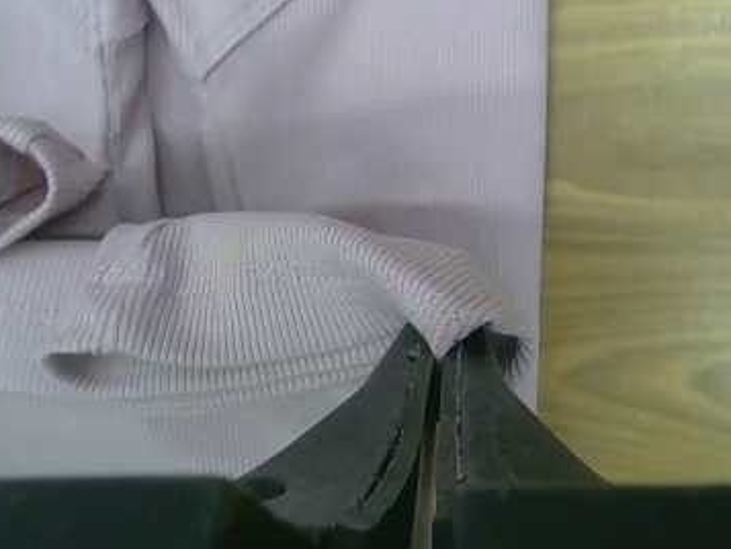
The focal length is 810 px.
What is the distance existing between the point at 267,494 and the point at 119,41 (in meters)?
0.177

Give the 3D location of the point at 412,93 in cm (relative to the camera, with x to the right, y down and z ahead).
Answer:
(1.3, -4.8, 21.5)

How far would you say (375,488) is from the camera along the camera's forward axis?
0.247ft

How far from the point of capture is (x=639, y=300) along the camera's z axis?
21.3 cm

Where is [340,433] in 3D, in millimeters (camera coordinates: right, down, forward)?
(-2, 18, 93)

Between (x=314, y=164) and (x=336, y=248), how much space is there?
0.250ft

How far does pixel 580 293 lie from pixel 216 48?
119 mm

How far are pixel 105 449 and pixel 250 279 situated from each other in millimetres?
69

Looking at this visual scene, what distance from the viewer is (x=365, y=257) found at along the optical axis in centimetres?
14.8

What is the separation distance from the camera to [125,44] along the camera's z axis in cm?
22.2

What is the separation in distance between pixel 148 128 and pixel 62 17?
0.037 metres

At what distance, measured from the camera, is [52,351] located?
0.165 m

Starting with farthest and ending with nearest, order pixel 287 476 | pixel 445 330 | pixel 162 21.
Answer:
pixel 162 21
pixel 445 330
pixel 287 476

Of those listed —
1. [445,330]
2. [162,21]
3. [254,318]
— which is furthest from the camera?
[162,21]

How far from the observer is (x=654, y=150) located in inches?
8.00

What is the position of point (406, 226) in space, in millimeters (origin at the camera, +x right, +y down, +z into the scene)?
(11, -13, 220)

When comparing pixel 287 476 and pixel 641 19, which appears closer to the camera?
pixel 287 476

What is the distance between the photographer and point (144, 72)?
0.755 ft

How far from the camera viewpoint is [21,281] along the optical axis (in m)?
0.174

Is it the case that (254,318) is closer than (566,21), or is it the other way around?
(254,318)

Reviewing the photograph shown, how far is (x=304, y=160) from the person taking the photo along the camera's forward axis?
22.5cm

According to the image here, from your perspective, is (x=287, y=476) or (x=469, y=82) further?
(x=469, y=82)

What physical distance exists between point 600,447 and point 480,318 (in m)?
0.111
